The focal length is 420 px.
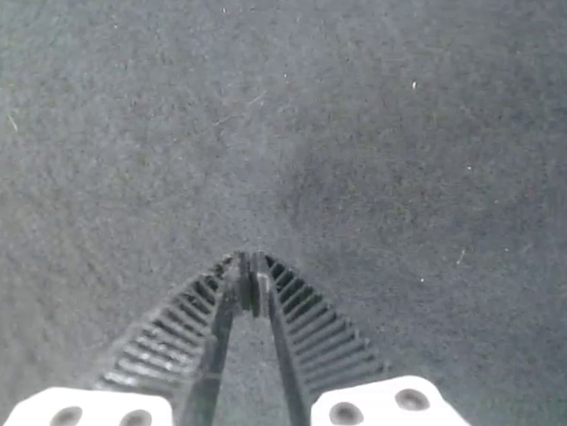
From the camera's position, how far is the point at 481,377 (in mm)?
140

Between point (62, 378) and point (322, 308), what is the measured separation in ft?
0.398

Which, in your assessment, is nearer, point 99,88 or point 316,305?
point 316,305

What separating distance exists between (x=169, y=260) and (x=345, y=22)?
0.101m

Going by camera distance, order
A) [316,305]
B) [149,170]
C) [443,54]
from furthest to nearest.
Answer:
1. [149,170]
2. [443,54]
3. [316,305]

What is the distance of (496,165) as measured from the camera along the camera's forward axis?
132 mm

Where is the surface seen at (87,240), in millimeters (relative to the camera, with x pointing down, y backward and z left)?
(10, -159, 73)

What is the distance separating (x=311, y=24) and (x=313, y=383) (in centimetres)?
10.8

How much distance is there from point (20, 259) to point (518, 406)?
7.30 inches

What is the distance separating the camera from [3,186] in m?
0.162

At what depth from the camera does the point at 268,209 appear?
0.476 feet

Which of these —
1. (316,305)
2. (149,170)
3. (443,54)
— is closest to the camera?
(316,305)

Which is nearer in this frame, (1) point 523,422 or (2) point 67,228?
(1) point 523,422

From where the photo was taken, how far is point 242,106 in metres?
0.143

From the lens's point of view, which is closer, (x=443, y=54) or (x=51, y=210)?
(x=443, y=54)

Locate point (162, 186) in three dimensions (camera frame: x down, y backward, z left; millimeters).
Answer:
(-10, -151, 43)

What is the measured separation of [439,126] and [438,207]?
1.01 inches

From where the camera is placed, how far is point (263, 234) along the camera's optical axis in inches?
5.76

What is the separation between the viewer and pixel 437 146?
13.4 cm

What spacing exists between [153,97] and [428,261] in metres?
0.108

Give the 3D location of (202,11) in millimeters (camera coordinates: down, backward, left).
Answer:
(-68, -142, 27)

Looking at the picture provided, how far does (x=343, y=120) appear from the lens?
0.138m

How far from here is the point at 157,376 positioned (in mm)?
85
